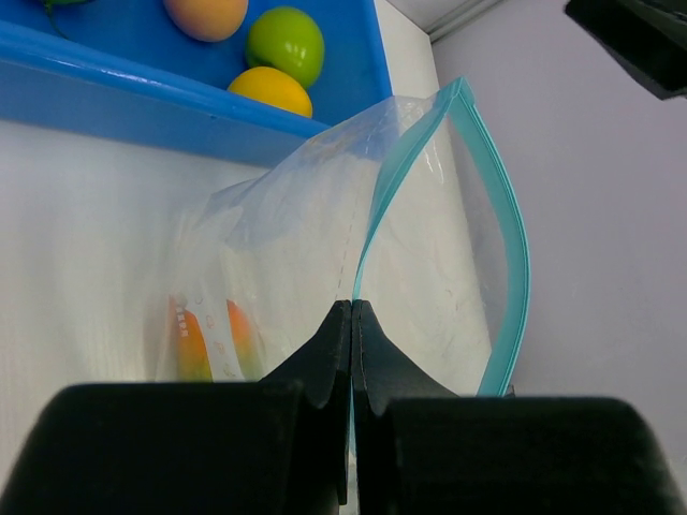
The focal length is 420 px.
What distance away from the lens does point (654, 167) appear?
2.047 feet

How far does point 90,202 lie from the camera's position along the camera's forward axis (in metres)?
0.303

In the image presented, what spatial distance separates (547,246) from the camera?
0.721 metres

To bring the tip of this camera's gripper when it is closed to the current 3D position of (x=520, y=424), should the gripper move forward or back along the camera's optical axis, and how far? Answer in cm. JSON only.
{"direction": "back", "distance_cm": 11.7}

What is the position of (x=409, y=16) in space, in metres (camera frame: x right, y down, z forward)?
(0.117, -0.469, 0.806)

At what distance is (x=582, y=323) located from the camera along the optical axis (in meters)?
0.682

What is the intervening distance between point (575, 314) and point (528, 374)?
0.135 metres

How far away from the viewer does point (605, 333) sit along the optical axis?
659 millimetres

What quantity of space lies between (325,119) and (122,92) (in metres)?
0.232

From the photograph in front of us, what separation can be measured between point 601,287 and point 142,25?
704 mm

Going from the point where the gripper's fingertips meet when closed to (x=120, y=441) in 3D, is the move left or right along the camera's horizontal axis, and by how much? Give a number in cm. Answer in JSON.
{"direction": "left", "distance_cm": 1.8}

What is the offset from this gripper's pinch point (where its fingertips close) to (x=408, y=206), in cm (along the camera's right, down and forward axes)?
(8.9, -9.7, 48.6)

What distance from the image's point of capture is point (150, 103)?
25.9 centimetres

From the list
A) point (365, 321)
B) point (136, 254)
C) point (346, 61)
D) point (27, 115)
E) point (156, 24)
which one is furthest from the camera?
point (346, 61)

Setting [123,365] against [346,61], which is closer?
[123,365]

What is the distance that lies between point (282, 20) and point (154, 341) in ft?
1.029

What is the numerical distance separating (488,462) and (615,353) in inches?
29.62

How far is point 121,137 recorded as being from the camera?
317 millimetres

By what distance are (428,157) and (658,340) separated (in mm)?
451

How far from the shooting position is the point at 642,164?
2.082 ft

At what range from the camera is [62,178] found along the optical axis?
0.293m

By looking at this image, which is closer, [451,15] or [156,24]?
[156,24]

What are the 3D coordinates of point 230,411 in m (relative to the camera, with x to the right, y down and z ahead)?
(-0.009, 0.012, 0.033)

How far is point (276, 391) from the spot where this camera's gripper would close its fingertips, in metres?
0.114

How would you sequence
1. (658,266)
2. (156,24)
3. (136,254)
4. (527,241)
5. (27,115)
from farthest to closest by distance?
1. (527,241)
2. (658,266)
3. (156,24)
4. (136,254)
5. (27,115)

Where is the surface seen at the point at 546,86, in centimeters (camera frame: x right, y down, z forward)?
(34.8, -30.2, 73.0)

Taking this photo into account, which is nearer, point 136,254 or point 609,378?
point 136,254
